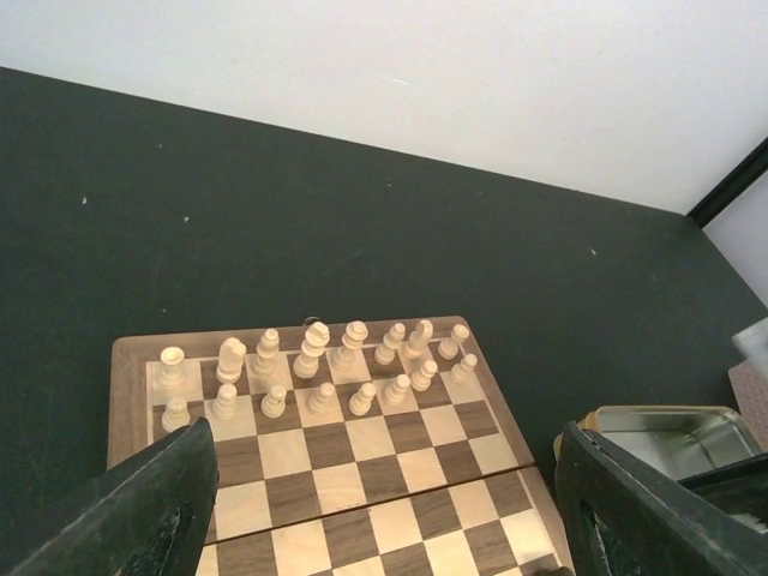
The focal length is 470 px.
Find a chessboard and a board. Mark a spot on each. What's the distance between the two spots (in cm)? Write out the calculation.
Chessboard: at (303, 467), depth ≈ 30.3 cm
Board: at (481, 527), depth ≈ 31.6 cm
Gap in the image plane ≈ 12.7 cm
Depth gap = 31.6 − 30.3 = 1.3 cm
Straight-line distance = √(gap in the image plane² + depth gap²) = √(12.7² + 1.3²) = 12.8 cm
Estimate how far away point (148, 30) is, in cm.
50.8
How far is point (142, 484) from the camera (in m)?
0.07
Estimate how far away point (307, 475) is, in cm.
30.0
